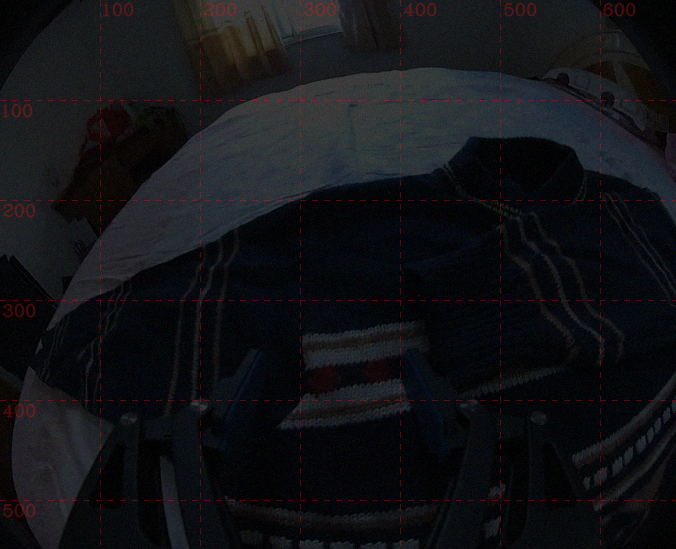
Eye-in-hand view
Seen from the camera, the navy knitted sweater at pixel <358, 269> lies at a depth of 6.0 in.
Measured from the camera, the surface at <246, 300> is 6.3 in away.
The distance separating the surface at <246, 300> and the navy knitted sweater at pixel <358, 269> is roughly 2.9 in.
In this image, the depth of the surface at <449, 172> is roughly 7.0 in.
